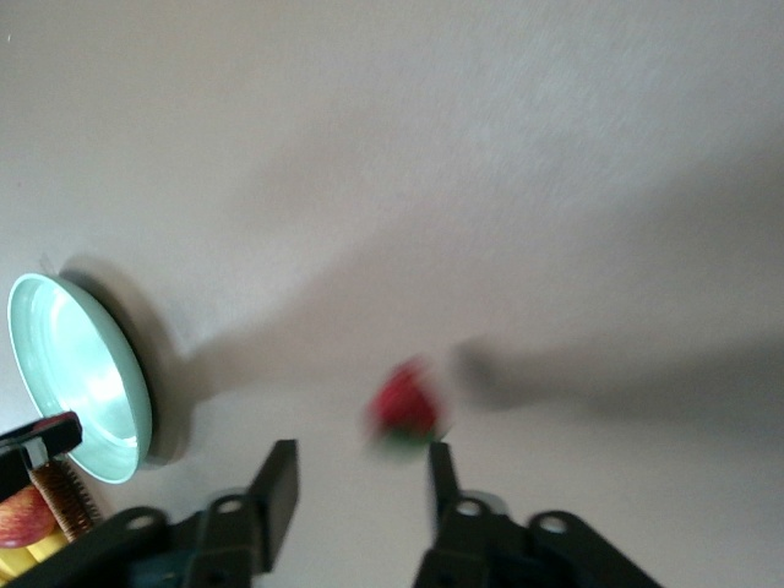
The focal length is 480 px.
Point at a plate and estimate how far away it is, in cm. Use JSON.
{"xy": [77, 364], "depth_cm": 45.0}
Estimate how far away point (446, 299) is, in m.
0.221
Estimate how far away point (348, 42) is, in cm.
21.0
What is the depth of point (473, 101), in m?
0.188
